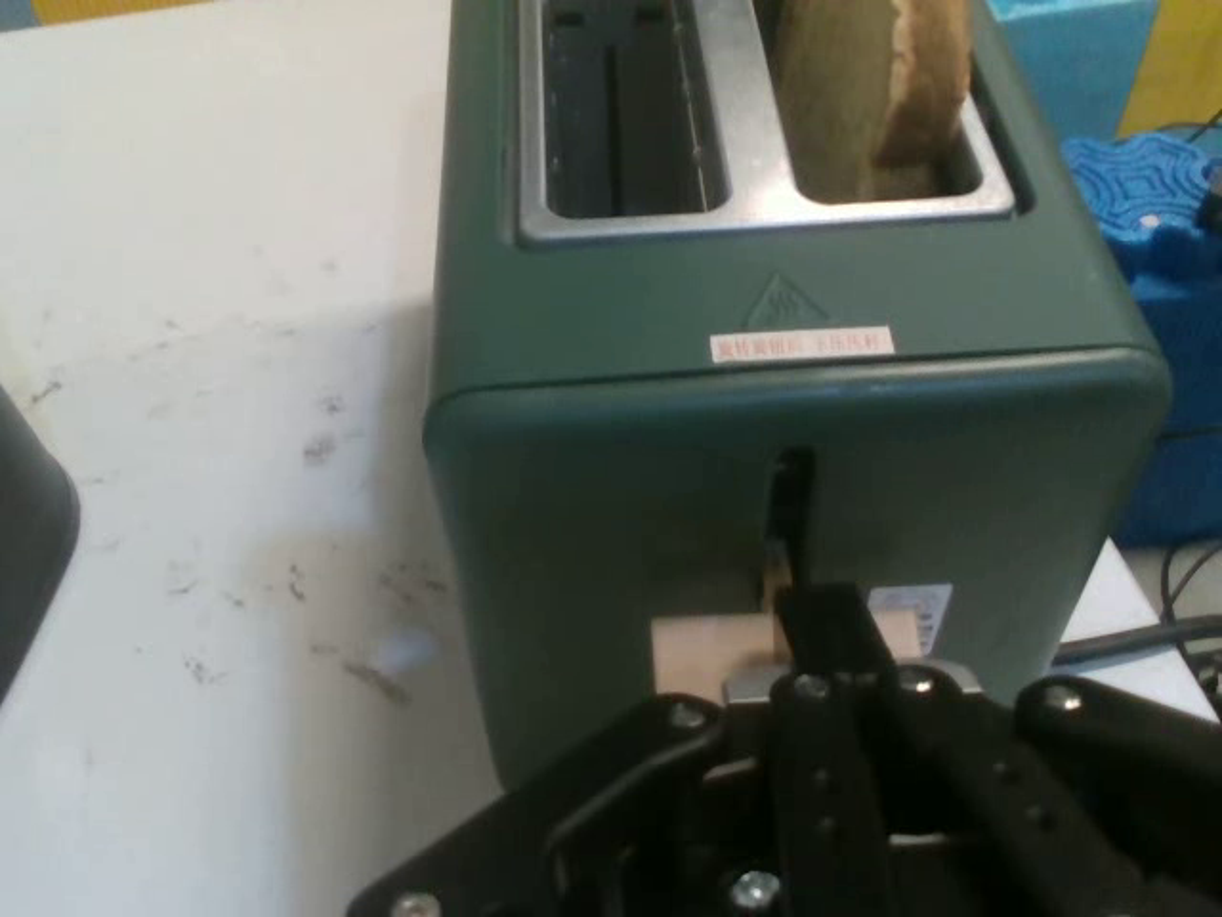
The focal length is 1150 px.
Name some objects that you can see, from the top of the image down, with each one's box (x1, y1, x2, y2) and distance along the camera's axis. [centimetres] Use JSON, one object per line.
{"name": "bread slice", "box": [773, 0, 970, 203], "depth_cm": 23.2}
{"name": "blue plastic container", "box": [989, 0, 1157, 139], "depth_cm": 102.5}
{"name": "green toaster", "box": [424, 0, 1169, 785], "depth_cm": 19.1}
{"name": "blue plastic container", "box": [1064, 134, 1222, 546], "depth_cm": 78.2}

